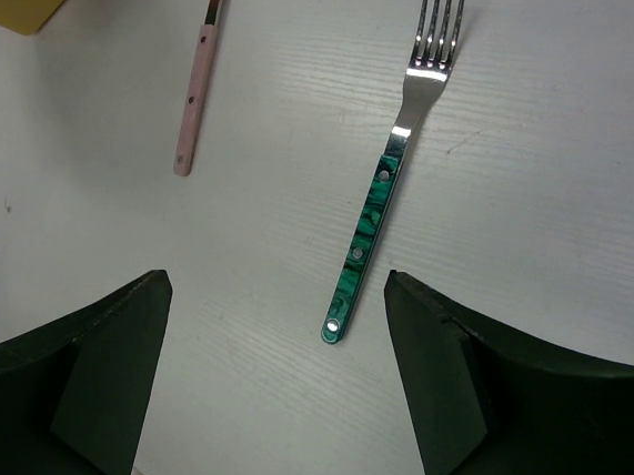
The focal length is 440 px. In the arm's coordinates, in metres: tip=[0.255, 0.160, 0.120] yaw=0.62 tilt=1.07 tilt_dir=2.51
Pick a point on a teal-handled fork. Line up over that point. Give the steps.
Teal-handled fork: pixel (432, 53)
Where the gripper would land: (383, 277)
Error right in the picture ≈ 0.034 m
Error up in the picture ≈ 0.124 m
Picture right, in the arm's axes = (cos(yaw), sin(yaw)) = (cos(0.62), sin(0.62)) = (0.814, 0.581)
Picture up, in the arm's axes = (-sin(yaw), cos(yaw)) = (-0.581, 0.814)
Move = error right × picture right + error up × picture up = 0.034 × (0.814, 0.581) + 0.124 × (-0.581, 0.814) = (-0.044, 0.121) m
New position = tip + move = (0.255, 0.160) + (-0.044, 0.121) = (0.211, 0.281) m
Length of the move = √((-0.044)² + 0.121²) = 0.129 m
Lined up to begin with (within 0.02 m)? 0.129 ≥ 0.02, so no
